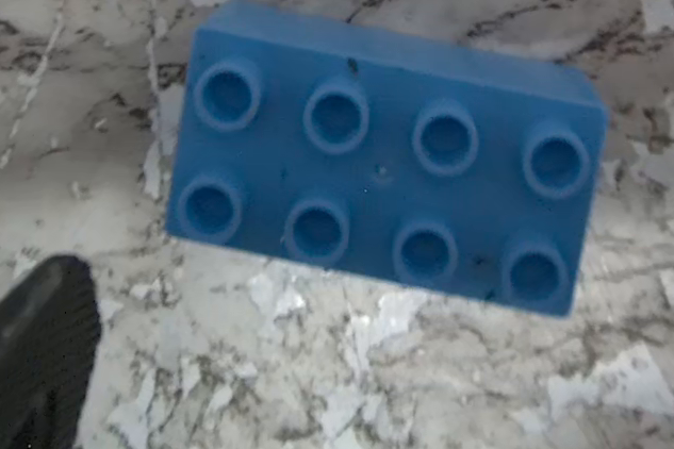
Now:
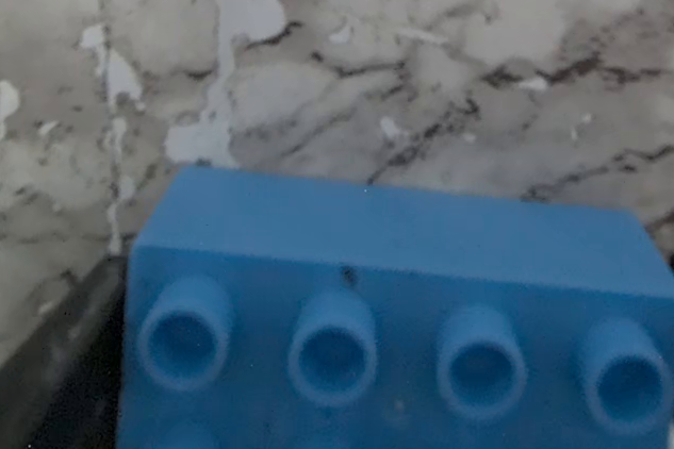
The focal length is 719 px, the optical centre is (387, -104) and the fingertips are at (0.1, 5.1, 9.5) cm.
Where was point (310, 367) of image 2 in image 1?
[318, 125]
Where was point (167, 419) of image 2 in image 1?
[210, 157]
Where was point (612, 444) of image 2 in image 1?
[541, 207]
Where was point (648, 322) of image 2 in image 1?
[573, 121]
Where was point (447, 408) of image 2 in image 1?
[419, 164]
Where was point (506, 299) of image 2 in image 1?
[464, 96]
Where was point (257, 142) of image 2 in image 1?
out of view
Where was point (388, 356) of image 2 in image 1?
[375, 126]
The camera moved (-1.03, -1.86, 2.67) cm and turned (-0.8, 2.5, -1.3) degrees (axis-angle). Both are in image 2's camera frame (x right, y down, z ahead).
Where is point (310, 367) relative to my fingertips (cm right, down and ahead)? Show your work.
Same point in image 1: (318, 125)
Lens distortion: small
With the camera's turn undone = (318, 125) rotated by (0.8, -2.5, 1.3) degrees = (281, 113)
Shift in y = 113 - 367 = -254 px
Pixels from centre = 113 - (-104) = 217 px
Depth = (focal length × move down - pixels from centre × move ahead) / shift = (719 × (-1.86) - 217 × 2.67) / (-254) = (-1337.34 - 579.39) / (-254) = -1916.73 / (-254) = 7.5 cm
Right of the camera ≈ -0.8 cm
Down from the camera ≈ 4.6 cm
From the fingertips = (right, down, depth) - fingertips = (-0.8, 4.6, 7.5) - (0.1, 5.1, 9.5) = (-0.9, -0.5, -2.0) cm
Is that point where the fingertips would close? maybe
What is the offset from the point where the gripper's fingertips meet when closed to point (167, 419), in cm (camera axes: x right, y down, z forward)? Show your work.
Same point in image 1: (210, 157)
Lens distortion: small
With the camera's turn undone = (210, 157) rotated by (0.8, -2.5, 1.3) degrees = (171, 144)
Shift in y = 144 - 419 = -275 px
Pixels from centre = 144 - (-104) = 248 px
Depth = (focal length × move down - pixels from centre × move ahead) / shift = (719 × (-1.86) - 248 × 2.67) / (-275) = (-1337.34 - 662.16) / (-275) = -1999.5 / (-275) = 7.3 cm
Right of the camera ≈ -2.2 cm
Down from the camera ≈ 5.0 cm
From the fingertips = (right, down, depth) - fingertips = (-2.2, 5.0, 7.3) - (0.1, 5.1, 9.5) = (-2.3, -0.1, -2.2) cm
Is that point where the fingertips would close? maybe
